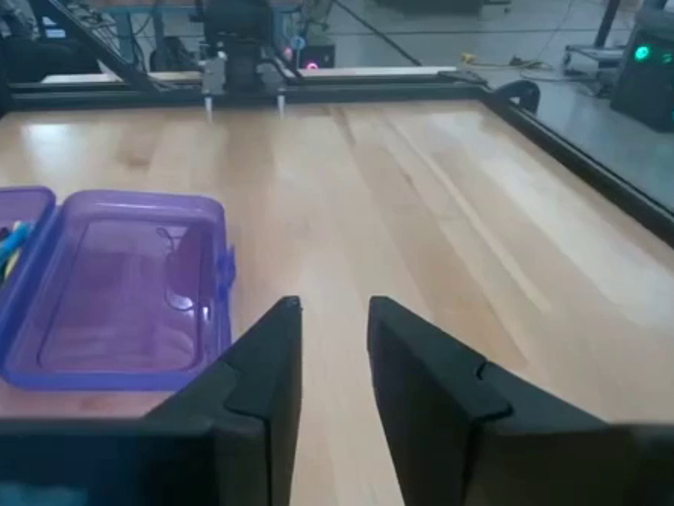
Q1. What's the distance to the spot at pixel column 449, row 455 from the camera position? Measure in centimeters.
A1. about 7.0 centimeters

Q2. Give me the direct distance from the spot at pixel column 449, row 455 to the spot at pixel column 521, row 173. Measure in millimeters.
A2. about 552 millimeters

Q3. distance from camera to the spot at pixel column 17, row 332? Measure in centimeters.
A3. about 29.5 centimeters

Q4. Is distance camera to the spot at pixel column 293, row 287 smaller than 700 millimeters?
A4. yes

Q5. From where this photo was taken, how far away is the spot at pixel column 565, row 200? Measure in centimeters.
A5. about 53.7 centimeters

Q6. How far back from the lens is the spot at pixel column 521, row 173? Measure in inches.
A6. about 22.6 inches

